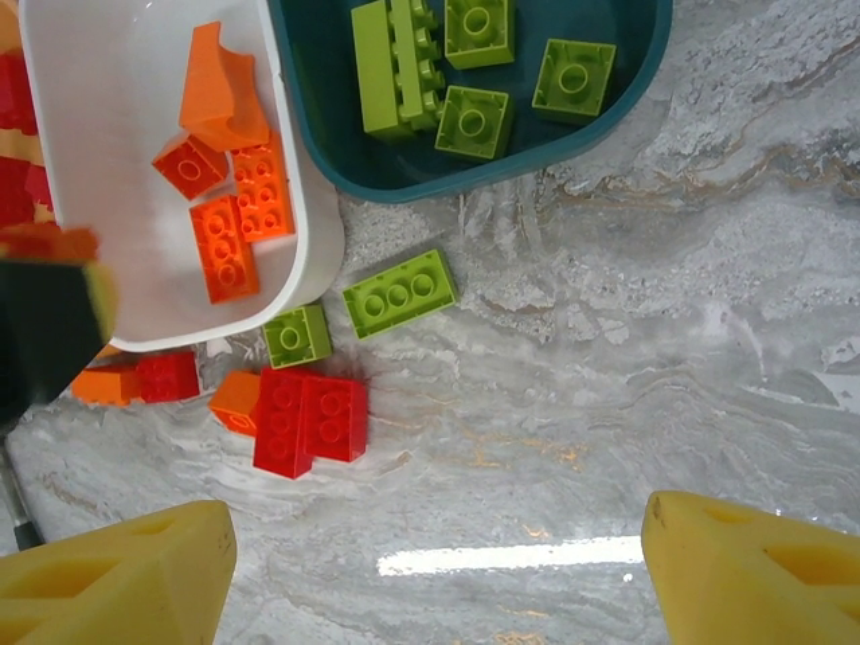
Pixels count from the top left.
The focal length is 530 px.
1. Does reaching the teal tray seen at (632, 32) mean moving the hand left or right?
right
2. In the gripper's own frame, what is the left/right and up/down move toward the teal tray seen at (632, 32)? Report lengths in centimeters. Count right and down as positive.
[9.2, -9.1]
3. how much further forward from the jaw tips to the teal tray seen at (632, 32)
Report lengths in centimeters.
20.5
